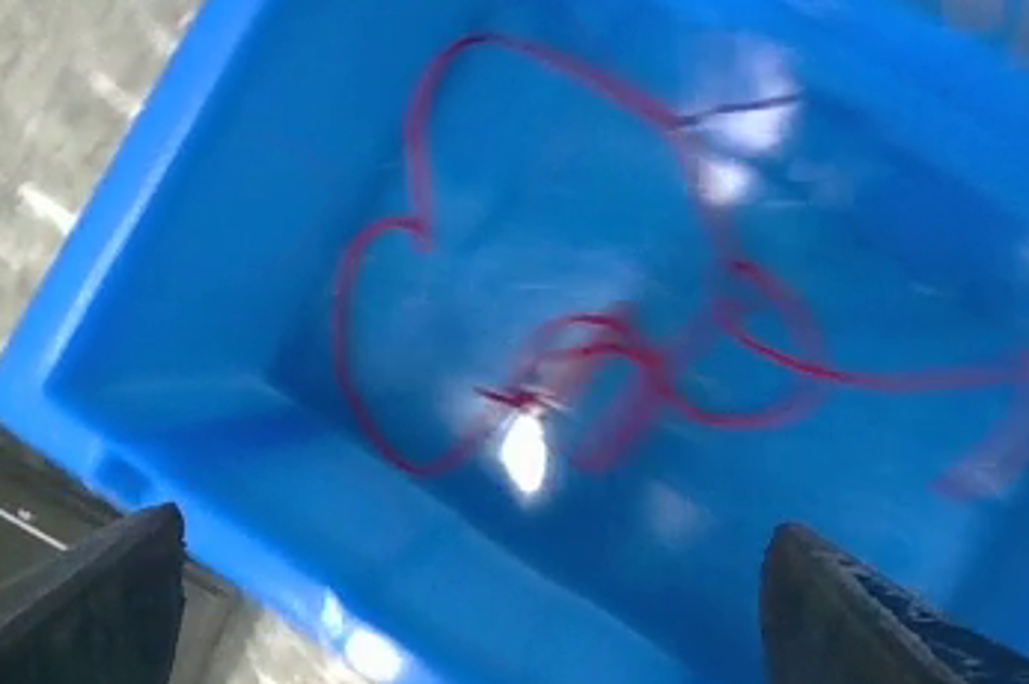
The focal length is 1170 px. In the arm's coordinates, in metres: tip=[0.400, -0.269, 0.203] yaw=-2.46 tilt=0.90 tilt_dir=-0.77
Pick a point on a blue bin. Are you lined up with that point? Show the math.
Blue bin: at (953, 188)
Spot straight below the gripper: (598, 475)
Offset right in the image ≈ 0.076 m
Offset up in the image ≈ 0.060 m
Image right, in the arm's axes = (cos(yaw), sin(yaw)) = (cos(-2.46), sin(-2.46)) = (-0.777, -0.630)
Image up, in the arm's axes = (-sin(yaw), cos(yaw)) = (0.630, -0.777)
Move = offset right · image right + offset up · image up = 0.076 · (-0.777, -0.630) + 0.060 · (0.630, -0.777) = (-0.021, -0.095) m
Target = tip + move = (0.400, -0.269) + (-0.021, -0.095) = (0.379, -0.364) m
Length of the move = √((-0.021)² + (-0.095)²) = 0.097 m
Lined up (within 0.02 m)? 0.097 ≥ 0.02, so no
